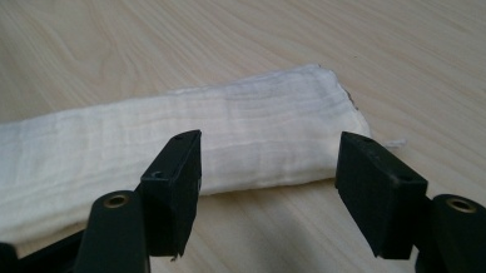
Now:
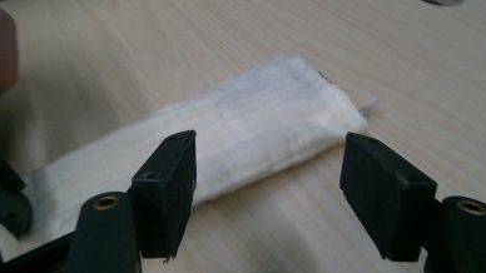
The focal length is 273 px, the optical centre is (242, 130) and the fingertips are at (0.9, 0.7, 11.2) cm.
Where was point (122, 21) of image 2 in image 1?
[61, 23]
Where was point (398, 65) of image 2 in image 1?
[360, 61]
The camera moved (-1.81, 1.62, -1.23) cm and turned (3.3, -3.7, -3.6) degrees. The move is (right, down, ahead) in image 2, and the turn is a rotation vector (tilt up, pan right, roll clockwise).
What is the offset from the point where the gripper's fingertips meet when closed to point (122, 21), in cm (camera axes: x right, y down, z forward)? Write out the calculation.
In image 1: (61, 23)
Lens distortion: small
With the camera's turn undone = (61, 23) rotated by (-3.3, 3.7, 3.6) degrees = (95, 35)
Disparity in x = 95 - 122 = -27 px
Pixels from centre = 95 - 242 = -147 px
Depth = (focal length * move right - pixels from centre * move ahead) / disparity = (273 * (-1.81) - (-147) * (-1.23)) / (-27) = (-494.13 - 180.81) / (-27) = -674.94 / (-27) = 25.0 cm
Right of the camera = (x - centre x) * depth / focal length = (122 - 242) * 25.0 / 273 = -11.0 cm
Down from the camera = (y - centre y) * depth / focal length = (21 - 130) * 25.0 / 273 = -10.0 cm
Offset = (right, down, depth) - fingertips = (-11.0, -10.0, 25.0) - (0.9, 0.7, 11.2) = (-11.9, -10.7, 13.8) cm
Would the fingertips close on that exact spot? no
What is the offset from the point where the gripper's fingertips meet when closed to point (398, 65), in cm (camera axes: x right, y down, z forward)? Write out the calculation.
In image 1: (360, 61)
Lens distortion: small
With the camera's turn undone = (360, 61) rotated by (-3.3, 3.7, 3.6) degrees = (384, 84)
Disparity in y = 84 - 65 = 19 px
Pixels from centre = 84 - 130 = -46 px
Depth = (focal length * move down - pixels from centre * move ahead) / disparity = (273 * 1.62 - (-46) * (-1.23)) / 19 = (442.26 - 56.58) / 19 = 385.68 / 19 = 20.3 cm
Right of the camera = (x - centre x) * depth / focal length = (398 - 242) * 20.3 / 273 = 11.6 cm
Down from the camera = (y - centre y) * depth / focal length = (65 - 130) * 20.3 / 273 = -4.8 cm
Offset = (right, down, depth) - fingertips = (11.6, -4.8, 20.3) - (0.9, 0.7, 11.2) = (10.7, -5.5, 9.1) cm
Would the fingertips close on that exact spot? no
